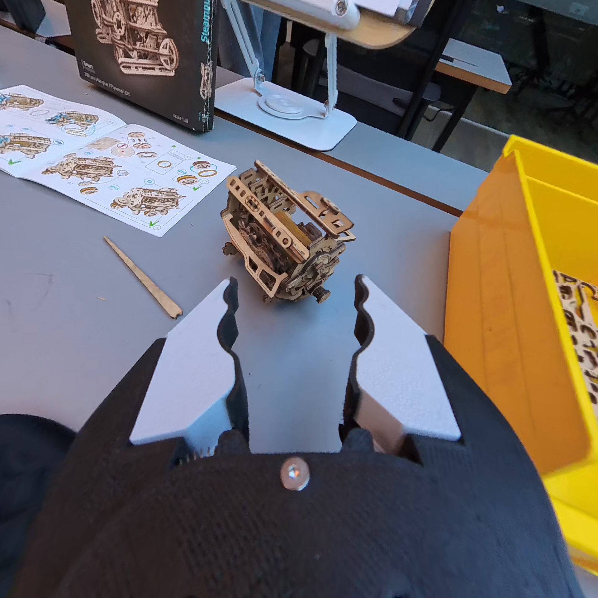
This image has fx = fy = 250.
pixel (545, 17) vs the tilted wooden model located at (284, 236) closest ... The tilted wooden model located at (284, 236)
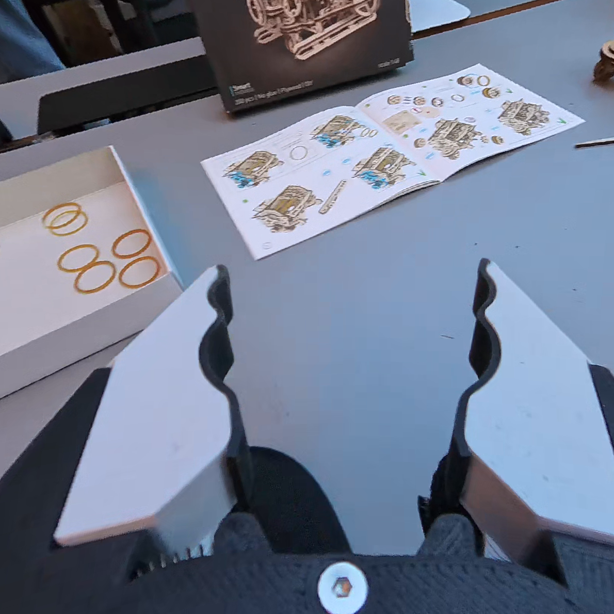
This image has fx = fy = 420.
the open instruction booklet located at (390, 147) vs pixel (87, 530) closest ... Pixel (87, 530)
